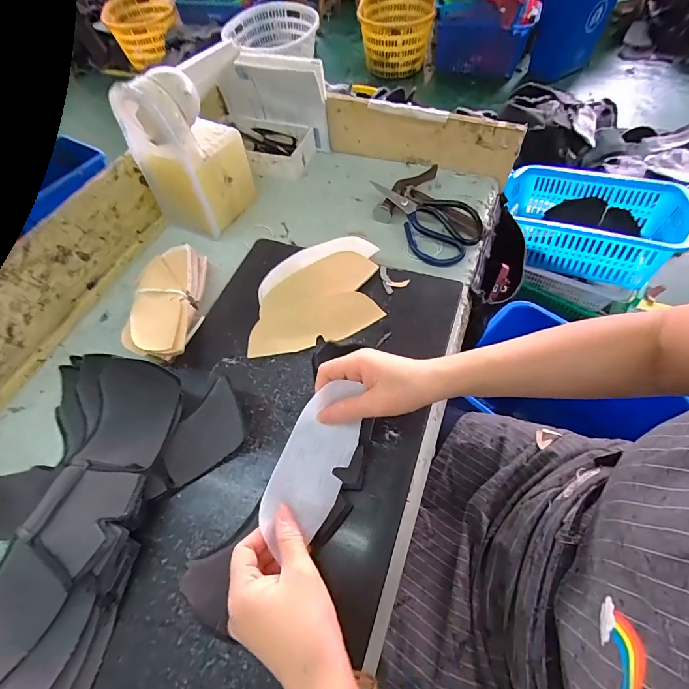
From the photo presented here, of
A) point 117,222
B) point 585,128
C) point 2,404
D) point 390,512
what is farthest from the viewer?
point 585,128

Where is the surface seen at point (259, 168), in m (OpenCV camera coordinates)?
(-0.151, -0.313, 0.653)

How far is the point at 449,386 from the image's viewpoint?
1.070 feet

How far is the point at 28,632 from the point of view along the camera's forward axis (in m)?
0.284

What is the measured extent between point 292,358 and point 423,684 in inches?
13.39

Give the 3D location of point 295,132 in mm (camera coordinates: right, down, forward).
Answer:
(-91, -391, 679)

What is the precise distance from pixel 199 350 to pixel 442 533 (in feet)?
1.190

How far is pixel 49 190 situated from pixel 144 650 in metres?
1.461

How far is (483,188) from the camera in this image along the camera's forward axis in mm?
610

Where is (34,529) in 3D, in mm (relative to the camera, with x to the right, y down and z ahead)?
(-258, 154, 306)

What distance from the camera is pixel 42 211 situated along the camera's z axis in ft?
4.030

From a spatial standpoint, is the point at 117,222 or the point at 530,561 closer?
the point at 530,561

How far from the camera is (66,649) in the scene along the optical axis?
0.283 meters

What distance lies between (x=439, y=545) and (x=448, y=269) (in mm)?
353

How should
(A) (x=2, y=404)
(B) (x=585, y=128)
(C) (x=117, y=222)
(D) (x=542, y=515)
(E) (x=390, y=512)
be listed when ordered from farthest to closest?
(B) (x=585, y=128) → (C) (x=117, y=222) → (A) (x=2, y=404) → (D) (x=542, y=515) → (E) (x=390, y=512)

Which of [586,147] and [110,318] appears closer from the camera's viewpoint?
[110,318]

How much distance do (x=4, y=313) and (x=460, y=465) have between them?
0.594m

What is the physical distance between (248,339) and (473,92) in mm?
2654

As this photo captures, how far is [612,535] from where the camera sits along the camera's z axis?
22.1cm

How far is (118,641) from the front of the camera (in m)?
0.301

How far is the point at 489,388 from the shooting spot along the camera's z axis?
332mm

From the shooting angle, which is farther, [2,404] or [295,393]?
[2,404]

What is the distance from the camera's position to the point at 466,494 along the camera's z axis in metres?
0.448
